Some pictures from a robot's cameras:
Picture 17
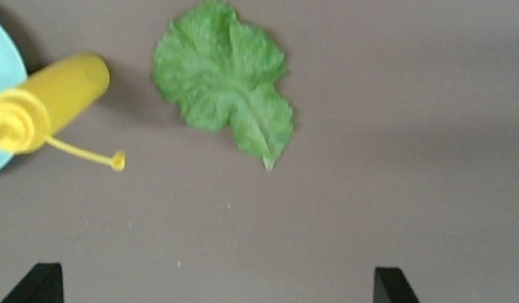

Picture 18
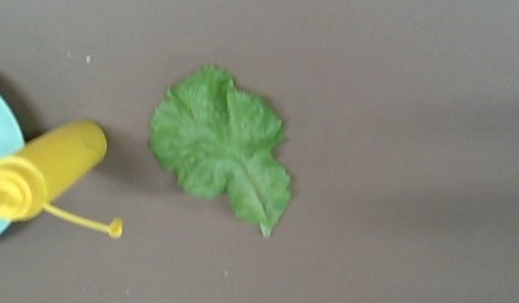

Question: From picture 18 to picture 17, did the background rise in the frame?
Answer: Yes.

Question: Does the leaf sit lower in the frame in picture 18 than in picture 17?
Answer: Yes.

